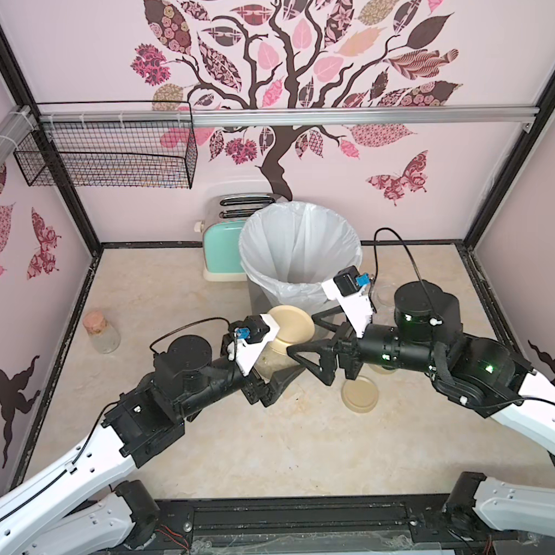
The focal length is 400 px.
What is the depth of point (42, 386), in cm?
98.7
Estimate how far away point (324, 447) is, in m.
0.860
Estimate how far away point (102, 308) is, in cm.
108.7
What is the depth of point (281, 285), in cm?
77.6
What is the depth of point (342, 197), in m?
1.177
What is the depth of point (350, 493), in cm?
79.9
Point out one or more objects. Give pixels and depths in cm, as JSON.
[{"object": "mint green toaster", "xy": [222, 234], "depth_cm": 102.5}, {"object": "small jar pink lid", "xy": [103, 334], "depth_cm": 93.8}]
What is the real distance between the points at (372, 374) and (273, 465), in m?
0.314
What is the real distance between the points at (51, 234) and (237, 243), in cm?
54.4
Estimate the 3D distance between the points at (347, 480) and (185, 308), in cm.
58.5
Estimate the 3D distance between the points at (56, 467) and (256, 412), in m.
0.505
